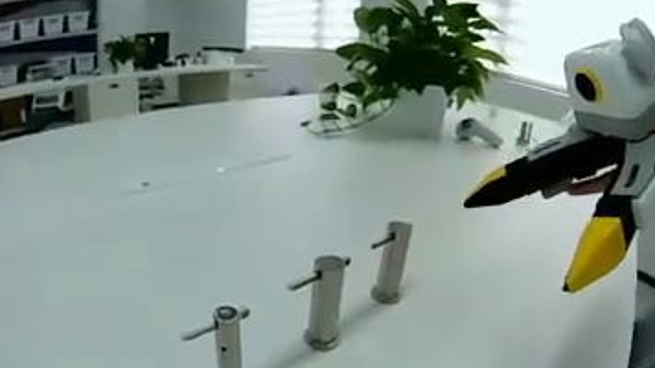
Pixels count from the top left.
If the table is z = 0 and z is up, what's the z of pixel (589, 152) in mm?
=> 148 millimeters
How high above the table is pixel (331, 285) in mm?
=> 52 millimeters
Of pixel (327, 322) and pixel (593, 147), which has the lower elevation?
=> Pixel (327, 322)
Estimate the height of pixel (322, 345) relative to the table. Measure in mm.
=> 0 millimeters
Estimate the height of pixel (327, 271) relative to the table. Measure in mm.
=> 63 millimeters
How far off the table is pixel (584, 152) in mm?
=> 147 millimeters
